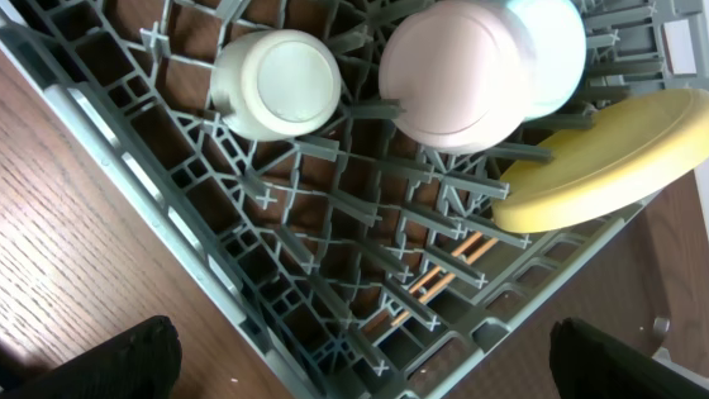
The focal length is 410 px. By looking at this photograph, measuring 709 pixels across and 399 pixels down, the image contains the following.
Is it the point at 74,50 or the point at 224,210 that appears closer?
the point at 74,50

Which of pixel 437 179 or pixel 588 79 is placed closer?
pixel 437 179

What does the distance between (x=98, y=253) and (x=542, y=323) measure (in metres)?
0.49

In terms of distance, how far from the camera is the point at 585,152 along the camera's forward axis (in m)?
0.31

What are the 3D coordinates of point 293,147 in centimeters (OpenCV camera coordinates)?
(-5.0, -4.2, 33.5)

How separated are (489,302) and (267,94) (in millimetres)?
285

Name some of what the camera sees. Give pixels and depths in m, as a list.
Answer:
- pink bowl [457, 71]: 0.280 m
- blue bowl [551, 43]: 0.318 m
- chopsticks [429, 276]: 0.413 m
- dish rack [143, 184]: 0.230 m
- cream cup [275, 84]: 0.228 m
- yellow plate [618, 157]: 0.275 m

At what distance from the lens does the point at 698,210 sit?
2.035 feet

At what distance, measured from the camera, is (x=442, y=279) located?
1.382 ft

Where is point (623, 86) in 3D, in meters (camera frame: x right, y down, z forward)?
(0.316, -0.132, 0.473)

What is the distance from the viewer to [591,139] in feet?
1.05

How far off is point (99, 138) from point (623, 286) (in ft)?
2.12

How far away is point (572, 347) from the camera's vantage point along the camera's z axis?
83mm

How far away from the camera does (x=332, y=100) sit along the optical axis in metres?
0.24

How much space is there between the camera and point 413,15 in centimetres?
28.8

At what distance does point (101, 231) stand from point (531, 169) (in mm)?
344

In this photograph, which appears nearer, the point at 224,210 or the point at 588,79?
the point at 224,210

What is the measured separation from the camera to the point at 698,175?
1.967 feet
